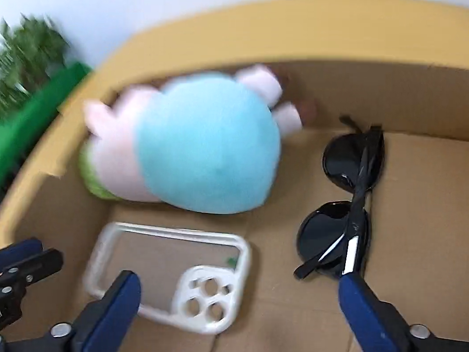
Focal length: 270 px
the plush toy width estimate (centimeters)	9.8
